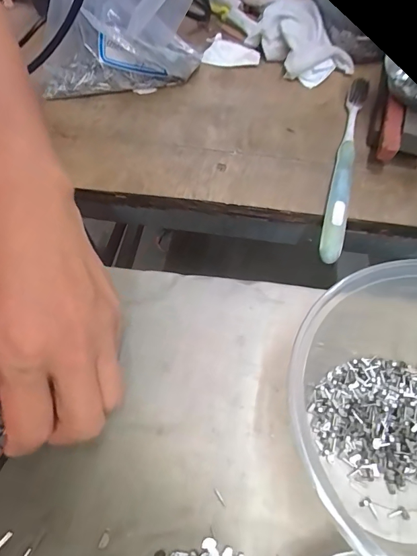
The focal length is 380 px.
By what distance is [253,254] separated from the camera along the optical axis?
344mm

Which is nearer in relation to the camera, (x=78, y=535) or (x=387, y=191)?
(x=78, y=535)

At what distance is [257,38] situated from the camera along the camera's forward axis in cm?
34.1

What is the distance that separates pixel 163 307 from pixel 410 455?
0.552ft

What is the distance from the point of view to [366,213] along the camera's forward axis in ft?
0.869

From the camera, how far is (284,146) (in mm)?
297

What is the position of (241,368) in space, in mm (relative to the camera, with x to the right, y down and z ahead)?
(20, 55, 233)

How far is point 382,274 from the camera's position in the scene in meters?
0.189

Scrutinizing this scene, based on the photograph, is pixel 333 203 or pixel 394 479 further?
pixel 333 203

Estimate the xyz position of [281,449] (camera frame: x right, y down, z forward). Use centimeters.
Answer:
(4.1, 9.6, 21.6)

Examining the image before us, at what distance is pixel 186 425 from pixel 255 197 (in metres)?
0.156

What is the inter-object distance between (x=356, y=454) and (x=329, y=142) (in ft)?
0.711

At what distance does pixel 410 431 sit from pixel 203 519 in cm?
12.5

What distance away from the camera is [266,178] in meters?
0.281

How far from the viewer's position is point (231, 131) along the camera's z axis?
0.298 m

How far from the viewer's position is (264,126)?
1.001ft

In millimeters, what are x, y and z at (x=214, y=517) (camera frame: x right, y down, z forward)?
(3, 120, 192)

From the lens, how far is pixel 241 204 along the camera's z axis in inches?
10.60

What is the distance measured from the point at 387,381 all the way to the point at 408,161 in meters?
0.164

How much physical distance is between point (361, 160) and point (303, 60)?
0.107m

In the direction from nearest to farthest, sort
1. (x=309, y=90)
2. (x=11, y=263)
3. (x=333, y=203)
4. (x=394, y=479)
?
(x=11, y=263)
(x=394, y=479)
(x=333, y=203)
(x=309, y=90)

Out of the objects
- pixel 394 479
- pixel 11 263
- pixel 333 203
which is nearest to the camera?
pixel 11 263

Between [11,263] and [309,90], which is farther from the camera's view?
[309,90]
